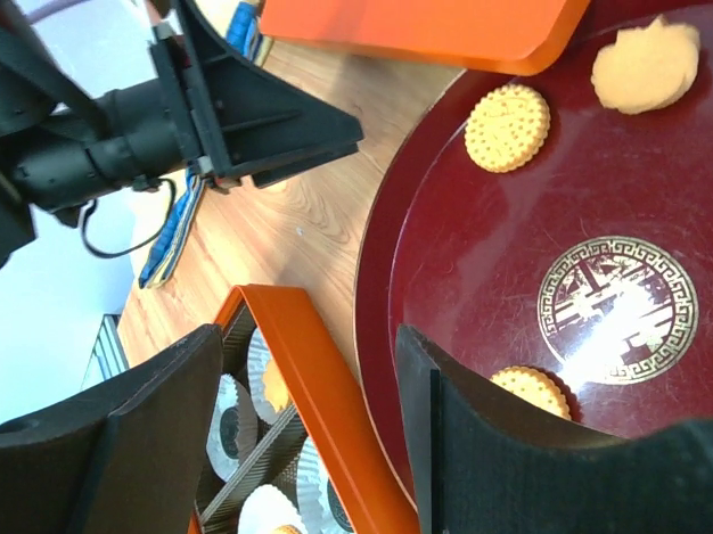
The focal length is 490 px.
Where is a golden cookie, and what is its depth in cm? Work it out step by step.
Pixel: (507, 125)
Endpoints: (486, 168), (527, 87)
Size in pixels = sqrt((527 - 486)^2 + (168 - 87)^2) = 91 px
Physical size: about 4.7 cm
Distance = focal length * physical size / size in pixels = 490 * 4.7 / 91 = 25.3 cm
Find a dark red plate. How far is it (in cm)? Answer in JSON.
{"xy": [607, 267], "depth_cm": 23.5}
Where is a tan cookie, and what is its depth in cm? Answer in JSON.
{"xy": [521, 380], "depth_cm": 25.0}
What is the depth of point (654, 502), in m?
0.037
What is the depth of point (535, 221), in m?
0.264
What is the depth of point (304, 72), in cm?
44.0
